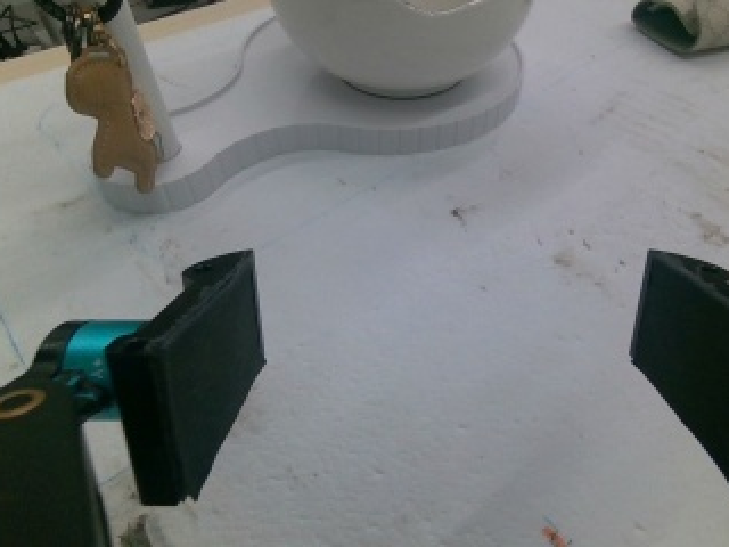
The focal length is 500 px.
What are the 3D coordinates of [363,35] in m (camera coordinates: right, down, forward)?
(0.000, -0.103, 0.215)

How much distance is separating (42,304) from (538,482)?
0.620 feet

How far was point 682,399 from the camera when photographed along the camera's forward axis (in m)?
0.087

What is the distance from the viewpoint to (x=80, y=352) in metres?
0.080

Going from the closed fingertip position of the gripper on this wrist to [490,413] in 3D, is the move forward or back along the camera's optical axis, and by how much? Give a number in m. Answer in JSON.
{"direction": "forward", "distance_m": 0.050}

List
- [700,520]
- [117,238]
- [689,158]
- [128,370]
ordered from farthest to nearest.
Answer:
[689,158] → [117,238] → [700,520] → [128,370]

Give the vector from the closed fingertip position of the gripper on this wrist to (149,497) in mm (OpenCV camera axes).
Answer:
(-51, 26, -36)

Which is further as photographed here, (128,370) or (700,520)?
(700,520)

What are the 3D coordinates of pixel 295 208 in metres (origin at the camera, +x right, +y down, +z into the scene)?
(-0.031, -0.030, 0.229)

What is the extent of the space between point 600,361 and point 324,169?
0.153 meters

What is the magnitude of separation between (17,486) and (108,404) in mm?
25

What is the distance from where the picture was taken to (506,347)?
0.586 feet

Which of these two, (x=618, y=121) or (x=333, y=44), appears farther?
(x=618, y=121)

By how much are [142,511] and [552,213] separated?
0.196 meters

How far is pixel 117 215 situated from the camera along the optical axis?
22.7cm

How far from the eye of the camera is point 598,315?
18.6 centimetres

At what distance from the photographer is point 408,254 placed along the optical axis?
21.0 cm

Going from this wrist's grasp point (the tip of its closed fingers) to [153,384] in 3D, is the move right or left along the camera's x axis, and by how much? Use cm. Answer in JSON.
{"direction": "left", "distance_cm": 4.8}

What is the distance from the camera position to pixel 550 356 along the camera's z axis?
0.576 ft

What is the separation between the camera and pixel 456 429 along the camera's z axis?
15.9 centimetres

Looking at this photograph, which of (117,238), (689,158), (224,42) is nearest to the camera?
(117,238)

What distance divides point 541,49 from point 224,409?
33.9 centimetres

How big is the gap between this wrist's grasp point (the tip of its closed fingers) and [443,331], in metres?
0.074

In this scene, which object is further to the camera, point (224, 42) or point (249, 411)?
point (224, 42)

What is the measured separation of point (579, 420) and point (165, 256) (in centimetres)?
17.2

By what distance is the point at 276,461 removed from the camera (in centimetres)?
15.4

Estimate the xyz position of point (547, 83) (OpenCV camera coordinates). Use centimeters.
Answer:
(11.6, -12.0, 30.4)
